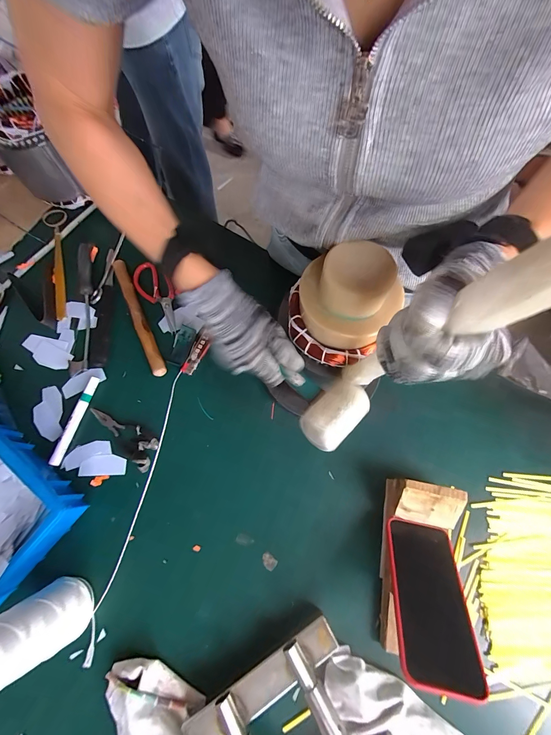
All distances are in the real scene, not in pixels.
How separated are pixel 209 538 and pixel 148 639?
0.133 m

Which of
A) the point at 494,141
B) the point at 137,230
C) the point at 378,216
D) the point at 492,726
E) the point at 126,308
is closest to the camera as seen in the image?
the point at 494,141

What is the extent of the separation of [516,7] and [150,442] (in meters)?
0.528

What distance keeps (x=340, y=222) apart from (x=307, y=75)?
0.438ft

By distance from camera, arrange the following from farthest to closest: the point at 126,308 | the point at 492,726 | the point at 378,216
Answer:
the point at 126,308
the point at 492,726
the point at 378,216

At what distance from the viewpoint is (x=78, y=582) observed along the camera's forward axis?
0.408 metres

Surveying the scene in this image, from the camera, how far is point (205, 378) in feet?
1.714

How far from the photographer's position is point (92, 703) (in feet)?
1.221

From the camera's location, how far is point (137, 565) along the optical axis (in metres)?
0.423

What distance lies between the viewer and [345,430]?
32.6cm

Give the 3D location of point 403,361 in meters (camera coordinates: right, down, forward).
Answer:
(0.086, -0.004, 0.206)

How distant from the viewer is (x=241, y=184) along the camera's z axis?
1684 mm

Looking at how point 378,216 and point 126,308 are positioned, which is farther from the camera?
point 126,308

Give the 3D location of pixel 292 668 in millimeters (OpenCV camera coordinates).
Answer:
(20, 353, 362)

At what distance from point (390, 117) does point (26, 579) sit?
2.035ft

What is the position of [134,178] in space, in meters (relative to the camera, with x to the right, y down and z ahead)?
(-0.138, -0.185, 0.302)

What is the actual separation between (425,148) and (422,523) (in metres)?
0.426

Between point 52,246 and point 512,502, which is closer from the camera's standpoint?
point 512,502

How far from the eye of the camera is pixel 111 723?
36.8cm

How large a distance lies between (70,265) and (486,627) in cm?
86.5

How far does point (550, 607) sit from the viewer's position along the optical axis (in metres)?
0.403

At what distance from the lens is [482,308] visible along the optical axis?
158 millimetres

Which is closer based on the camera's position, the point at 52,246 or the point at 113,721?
the point at 113,721
